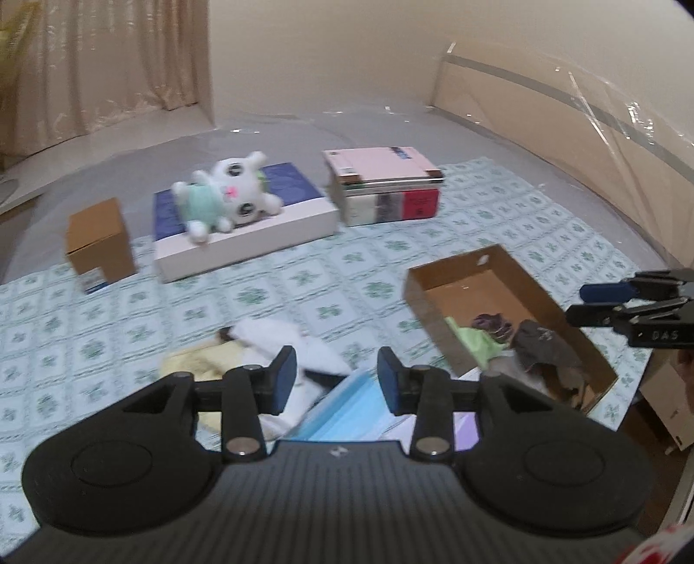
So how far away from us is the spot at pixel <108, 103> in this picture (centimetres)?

about 132.4 centimetres

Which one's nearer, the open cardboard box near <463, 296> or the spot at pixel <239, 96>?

the open cardboard box near <463, 296>

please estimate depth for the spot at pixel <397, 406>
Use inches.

about 3.8 inches

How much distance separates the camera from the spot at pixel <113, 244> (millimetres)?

about 475 millimetres

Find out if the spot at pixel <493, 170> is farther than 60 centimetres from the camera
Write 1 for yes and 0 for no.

1

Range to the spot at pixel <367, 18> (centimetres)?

about 112.8 centimetres

